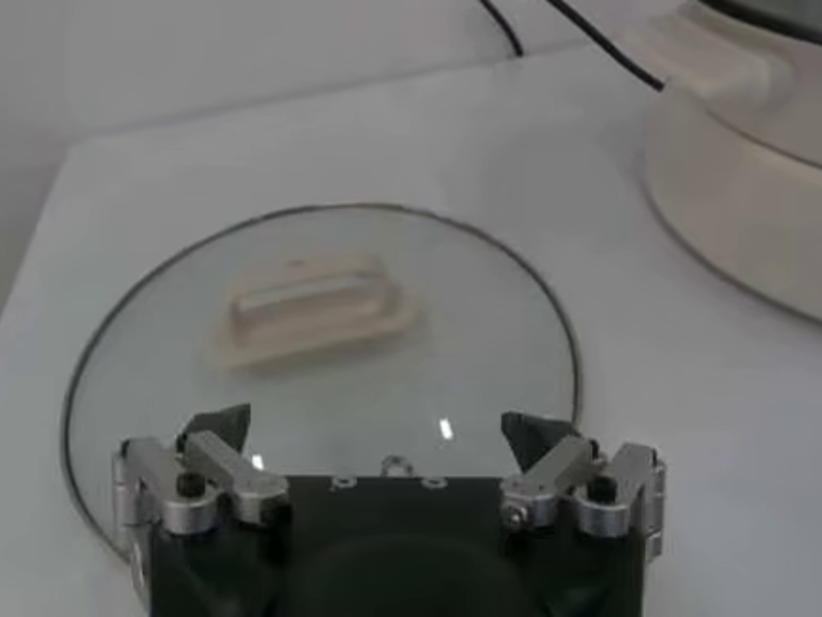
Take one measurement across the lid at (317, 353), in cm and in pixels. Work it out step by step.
Physical span: about 28.1 cm
Endpoints: (68, 391), (564, 317)
Span in the image = sqrt((564 - 68)^2 + (391 - 317)^2) = 501 px
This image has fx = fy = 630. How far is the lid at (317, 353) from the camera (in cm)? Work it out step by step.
Depth = focal length * physical span / span in the image = 630 * 28.1 / 501 = 35.3 cm
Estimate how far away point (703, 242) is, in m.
0.360
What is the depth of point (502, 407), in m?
0.308
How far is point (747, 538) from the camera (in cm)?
25.2
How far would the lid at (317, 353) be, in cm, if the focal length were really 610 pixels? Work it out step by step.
Depth = focal length * physical span / span in the image = 610 * 28.1 / 501 = 34.2 cm
